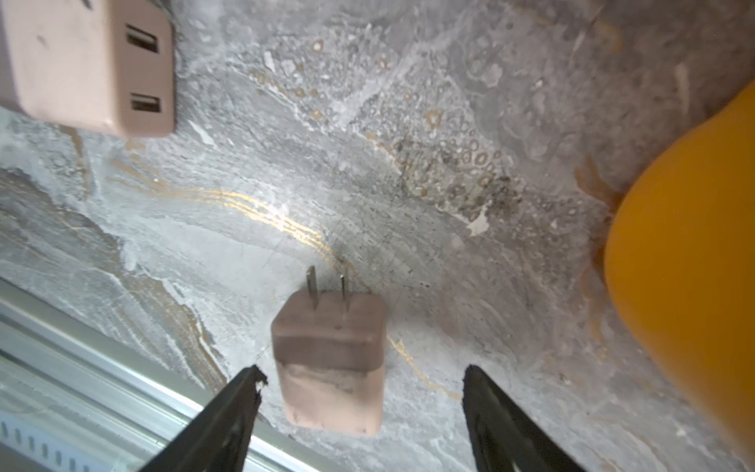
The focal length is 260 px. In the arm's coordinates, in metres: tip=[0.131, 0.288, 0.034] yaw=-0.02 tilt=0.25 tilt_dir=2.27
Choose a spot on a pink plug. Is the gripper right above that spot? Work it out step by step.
Pink plug: at (331, 360)
Going straight down, the gripper lands at: (367, 384)
Offset right in the image: about -0.012 m
Offset up in the image: about 0.011 m
Image right, in the arm's axes = (cos(yaw), sin(yaw)) = (cos(-0.02), sin(-0.02)) = (1.000, -0.020)
Image up, in the arm's axes = (-sin(yaw), cos(yaw)) = (0.020, 1.000)
Move = offset right * image right + offset up * image up = -0.012 * (1.000, -0.020) + 0.011 * (0.020, 1.000) = (-0.012, 0.011) m
Target = tip + move = (0.131, 0.288) + (-0.012, 0.011) = (0.119, 0.299) m
Distance to move = sqrt((-0.012)^2 + 0.011^2) = 0.016 m
Lined up (within 0.02 m)? 0.016 < 0.02, so yes
